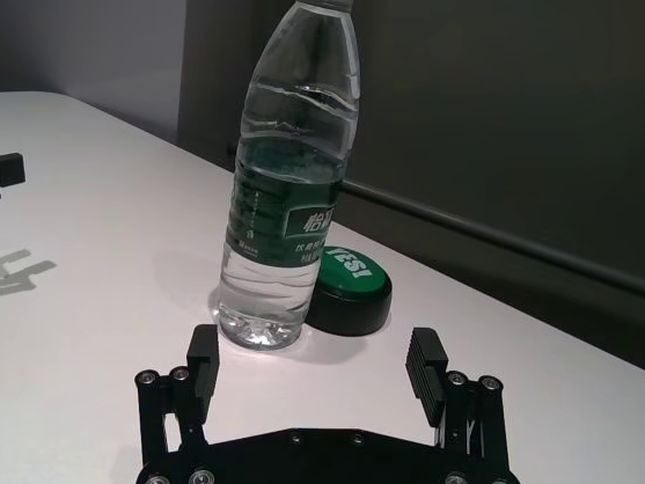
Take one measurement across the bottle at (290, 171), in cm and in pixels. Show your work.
Real size ≈ 6.0 cm
Edges: (237, 161), (341, 182)
Size in the image = sqrt((341 - 237)^2 + (182 - 161)^2) = 106 px
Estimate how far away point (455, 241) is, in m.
0.928
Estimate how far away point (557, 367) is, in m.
0.365
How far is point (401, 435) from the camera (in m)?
0.275
